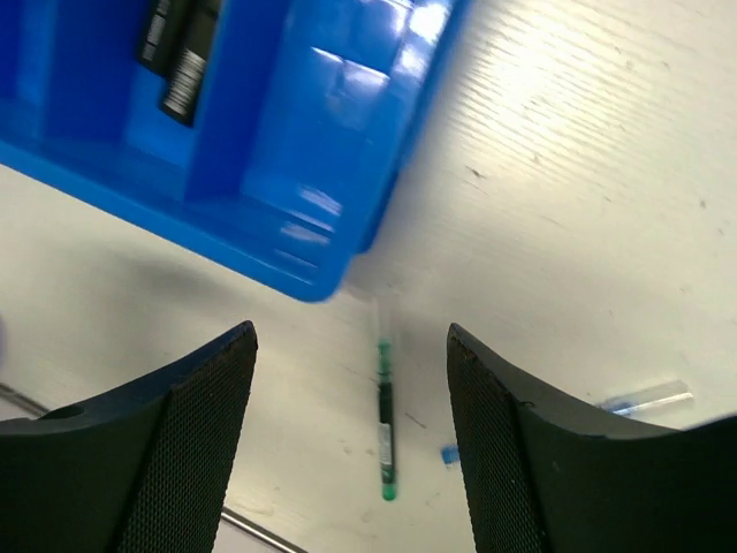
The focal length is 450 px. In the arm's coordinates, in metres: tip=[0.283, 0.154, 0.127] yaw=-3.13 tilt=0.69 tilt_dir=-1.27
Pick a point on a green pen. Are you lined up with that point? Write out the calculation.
Green pen: pixel (387, 460)
Going straight down, the gripper lands at: (405, 267)
Offset right in the image ~ -0.007 m
Offset up in the image ~ -0.126 m
Image right, in the arm's axes = (cos(yaw), sin(yaw)) = (cos(-3.13), sin(-3.13)) = (-1.000, -0.012)
Image up, in the arm's axes = (-sin(yaw), cos(yaw)) = (0.012, -1.000)
Move = offset right * image right + offset up * image up = -0.007 * (-1.000, -0.012) + (-0.126) * (0.012, -1.000) = (0.005, 0.126) m
Goal = tip + move = (0.283, 0.154) + (0.005, 0.126) = (0.288, 0.280) m
Distance to move = sqrt(0.005**2 + 0.126**2) = 0.126 m
Lined up (within 0.02 m)? 0.126 >= 0.02, so no
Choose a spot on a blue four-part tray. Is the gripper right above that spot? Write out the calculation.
Blue four-part tray: pixel (278, 183)
Going straight down, the gripper lands at: (405, 267)
Offset right in the image ~ -0.074 m
Offset up in the image ~ 0.046 m
Image right, in the arm's axes = (cos(yaw), sin(yaw)) = (cos(-3.13), sin(-3.13)) = (-1.000, -0.012)
Image up, in the arm's axes = (-sin(yaw), cos(yaw)) = (0.012, -1.000)
Move = offset right * image right + offset up * image up = -0.074 * (-1.000, -0.012) + 0.046 * (0.012, -1.000) = (0.075, -0.045) m
Goal = tip + move = (0.283, 0.154) + (0.075, -0.045) = (0.358, 0.109) m
Distance to move = sqrt(0.075**2 + (-0.045)**2) = 0.087 m
Lined up (within 0.02 m)? 0.087 >= 0.02, so no
